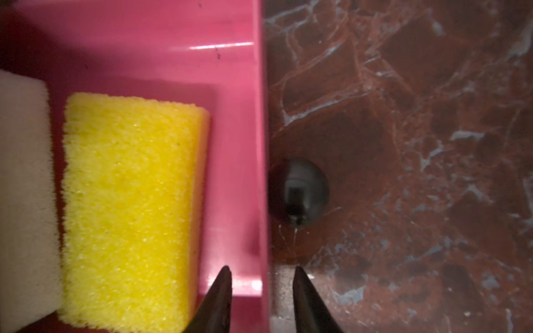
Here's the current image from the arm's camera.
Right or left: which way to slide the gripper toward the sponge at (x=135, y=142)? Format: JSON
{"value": "left"}
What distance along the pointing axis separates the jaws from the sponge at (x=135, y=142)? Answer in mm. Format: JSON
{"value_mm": 36}
